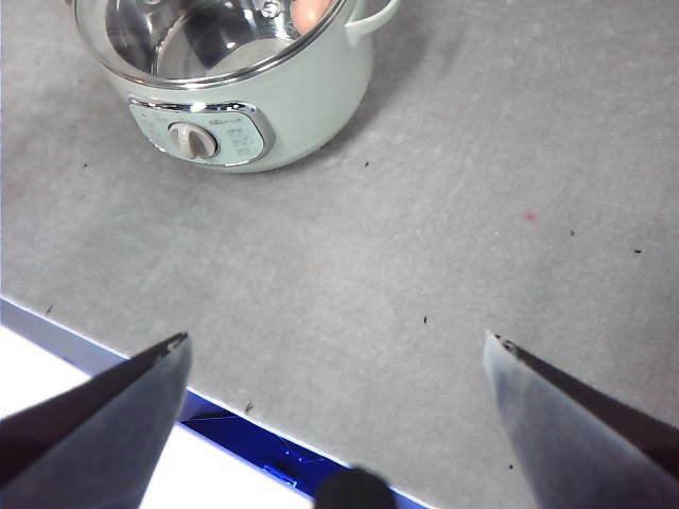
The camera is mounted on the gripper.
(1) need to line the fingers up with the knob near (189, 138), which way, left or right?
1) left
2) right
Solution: 1
